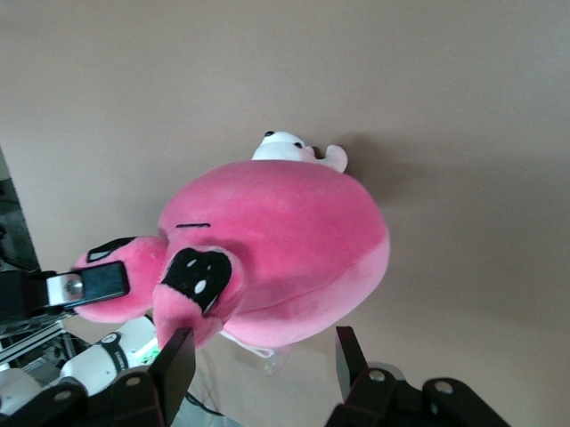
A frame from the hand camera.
The gap between the jaw tips and the toy at (285, 241) is about 7.6 cm.
